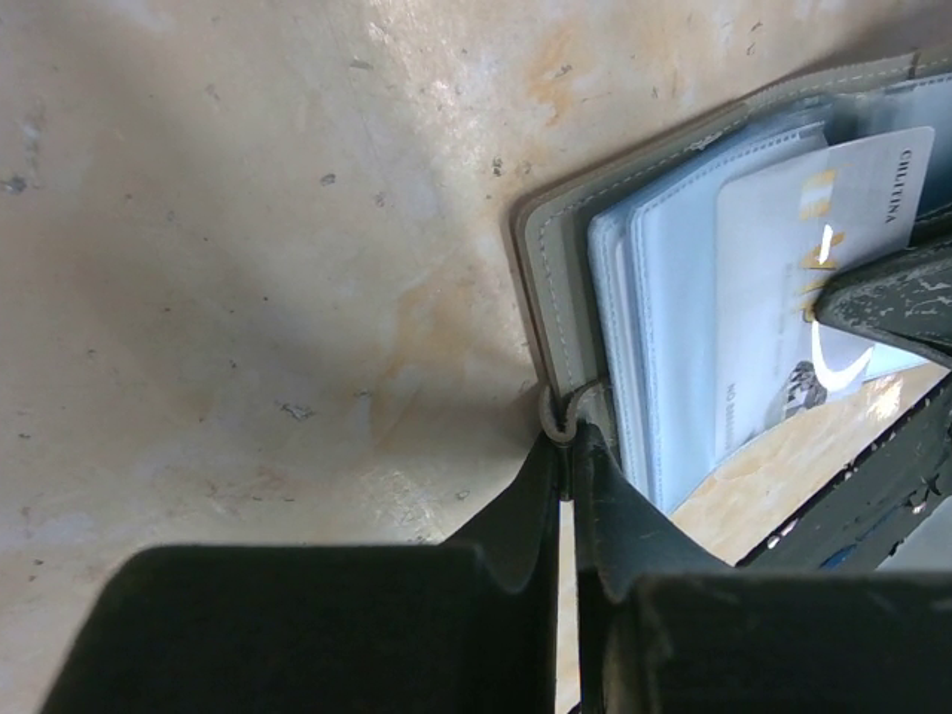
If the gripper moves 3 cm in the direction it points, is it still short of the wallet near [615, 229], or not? No.
